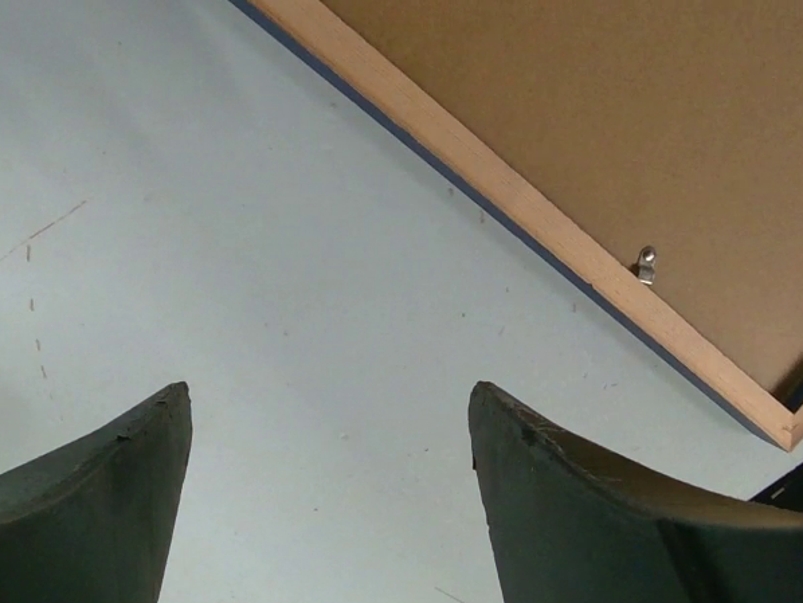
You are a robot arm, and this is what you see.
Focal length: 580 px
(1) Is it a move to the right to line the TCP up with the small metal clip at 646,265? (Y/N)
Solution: Y
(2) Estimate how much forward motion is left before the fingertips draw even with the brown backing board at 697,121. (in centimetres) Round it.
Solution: roughly 14 centimetres
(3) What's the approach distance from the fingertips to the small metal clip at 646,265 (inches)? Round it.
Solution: roughly 4 inches
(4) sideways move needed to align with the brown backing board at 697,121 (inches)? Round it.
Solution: 6 inches to the right
